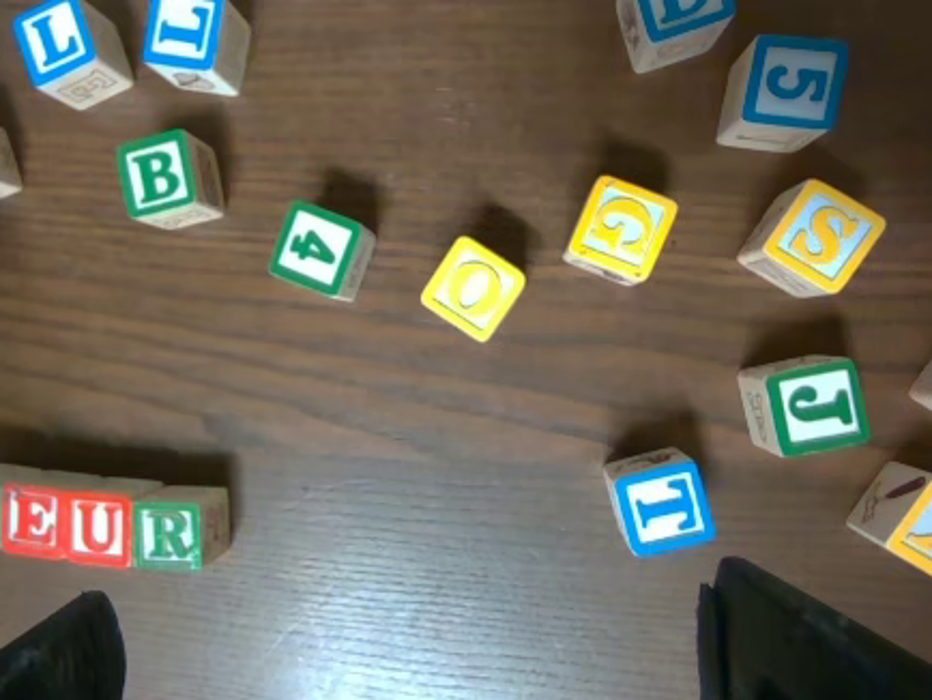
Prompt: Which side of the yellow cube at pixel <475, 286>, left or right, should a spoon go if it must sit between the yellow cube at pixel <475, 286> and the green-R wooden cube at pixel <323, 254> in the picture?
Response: Left

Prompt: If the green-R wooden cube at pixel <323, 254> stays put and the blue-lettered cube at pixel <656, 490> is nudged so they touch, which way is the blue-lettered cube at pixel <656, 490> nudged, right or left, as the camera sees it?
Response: Left

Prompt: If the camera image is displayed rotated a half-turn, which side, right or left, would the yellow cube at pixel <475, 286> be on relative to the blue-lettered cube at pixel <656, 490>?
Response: Right

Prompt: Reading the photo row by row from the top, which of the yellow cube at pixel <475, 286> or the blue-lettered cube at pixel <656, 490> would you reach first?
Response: The yellow cube

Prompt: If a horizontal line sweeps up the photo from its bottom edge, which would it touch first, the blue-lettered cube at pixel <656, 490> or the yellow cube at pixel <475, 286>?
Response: The blue-lettered cube

